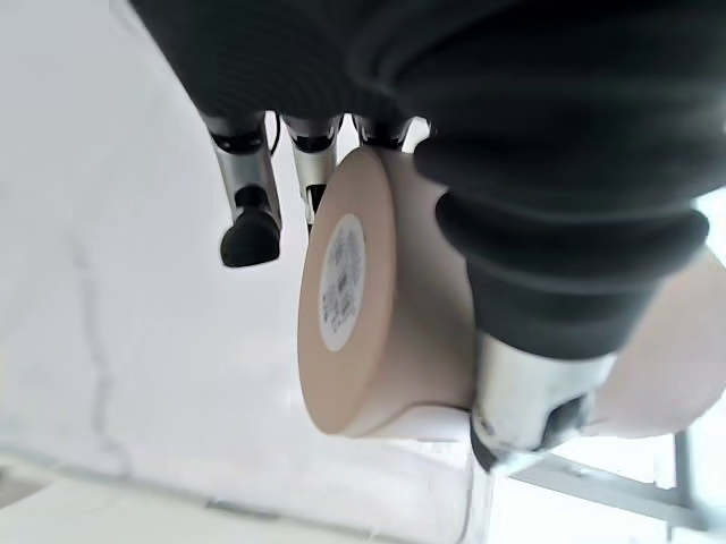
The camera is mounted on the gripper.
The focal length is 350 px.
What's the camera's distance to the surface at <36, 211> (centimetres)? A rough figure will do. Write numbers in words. Fifty-six centimetres
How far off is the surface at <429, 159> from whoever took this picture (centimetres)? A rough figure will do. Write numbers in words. Six centimetres
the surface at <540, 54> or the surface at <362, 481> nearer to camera The surface at <540, 54>
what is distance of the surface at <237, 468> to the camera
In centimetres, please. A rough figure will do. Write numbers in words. Fifty-five centimetres
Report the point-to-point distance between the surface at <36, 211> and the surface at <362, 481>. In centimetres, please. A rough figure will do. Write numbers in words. Sixty-nine centimetres
